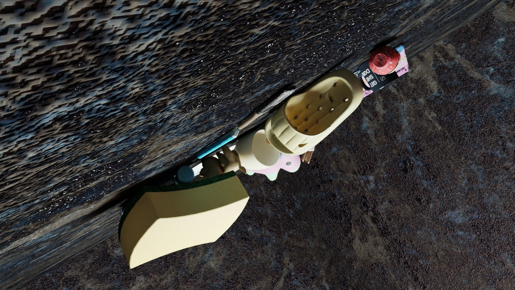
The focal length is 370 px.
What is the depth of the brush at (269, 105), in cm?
63.3
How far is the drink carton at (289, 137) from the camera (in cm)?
87.2
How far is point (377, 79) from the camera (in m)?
0.92
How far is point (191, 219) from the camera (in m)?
0.76
